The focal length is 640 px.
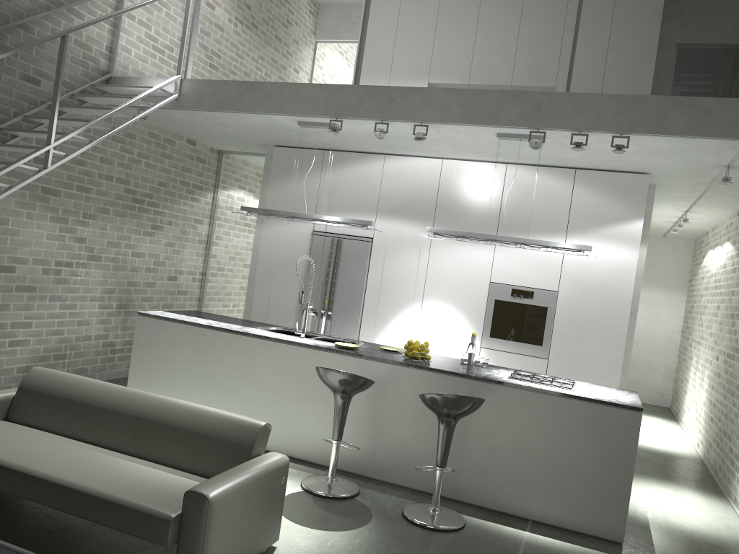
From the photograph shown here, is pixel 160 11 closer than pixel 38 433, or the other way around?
pixel 38 433

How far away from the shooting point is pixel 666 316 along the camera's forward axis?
11.4 m

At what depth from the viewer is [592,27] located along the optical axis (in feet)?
28.0

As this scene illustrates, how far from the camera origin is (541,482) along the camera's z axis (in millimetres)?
4691

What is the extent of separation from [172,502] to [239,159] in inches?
244

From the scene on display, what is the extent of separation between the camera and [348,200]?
7.35 meters

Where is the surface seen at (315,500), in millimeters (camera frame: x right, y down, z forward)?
(-381, 1582, 4533)

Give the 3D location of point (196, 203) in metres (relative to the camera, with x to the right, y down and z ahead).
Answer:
(-2.27, -0.97, 8.41)

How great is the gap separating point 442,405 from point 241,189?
5256mm

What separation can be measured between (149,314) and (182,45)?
269cm

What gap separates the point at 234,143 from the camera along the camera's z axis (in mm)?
7998

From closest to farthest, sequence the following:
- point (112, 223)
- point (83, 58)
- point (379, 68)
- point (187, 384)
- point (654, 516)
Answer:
point (654, 516) → point (187, 384) → point (83, 58) → point (112, 223) → point (379, 68)

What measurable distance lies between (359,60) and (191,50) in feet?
6.03

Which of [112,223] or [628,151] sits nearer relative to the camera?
[628,151]

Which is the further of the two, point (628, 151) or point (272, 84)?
point (272, 84)

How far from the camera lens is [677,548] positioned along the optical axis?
4.59 m

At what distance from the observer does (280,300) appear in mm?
7610

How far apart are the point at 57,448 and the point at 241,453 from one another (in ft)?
3.48

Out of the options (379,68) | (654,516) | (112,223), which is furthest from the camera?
(379,68)

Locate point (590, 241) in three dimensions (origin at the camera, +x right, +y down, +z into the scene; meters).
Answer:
(2.23, -0.36, 6.44)

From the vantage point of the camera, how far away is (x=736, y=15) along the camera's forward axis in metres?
8.68

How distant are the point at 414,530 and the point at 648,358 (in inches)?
338

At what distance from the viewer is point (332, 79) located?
10786mm
